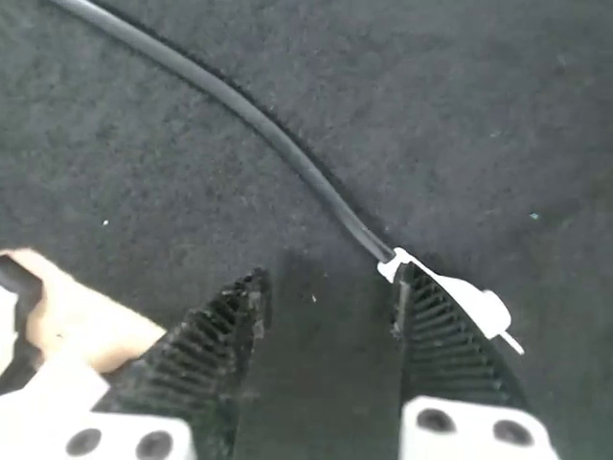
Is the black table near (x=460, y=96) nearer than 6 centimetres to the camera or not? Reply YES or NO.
NO

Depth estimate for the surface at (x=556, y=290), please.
From where the picture was taken, the surface at (x=556, y=290) is about 13.8 centimetres away.

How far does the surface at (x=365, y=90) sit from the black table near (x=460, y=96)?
The surface at (x=365, y=90) lies at a distance from the black table near (x=460, y=96) of about 2.4 centimetres.

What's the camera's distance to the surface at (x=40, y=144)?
The surface at (x=40, y=144) has a depth from the camera of 10.9 centimetres.

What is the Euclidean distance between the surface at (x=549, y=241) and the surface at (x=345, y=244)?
As the crow flies, the surface at (x=549, y=241) to the surface at (x=345, y=244) is 6.1 centimetres.

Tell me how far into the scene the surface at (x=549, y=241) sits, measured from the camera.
Along the camera's viewing axis, the surface at (x=549, y=241) is 13.0 centimetres out.

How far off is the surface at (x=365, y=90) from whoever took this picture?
The camera is separated from the surface at (x=365, y=90) by 10.8 centimetres.

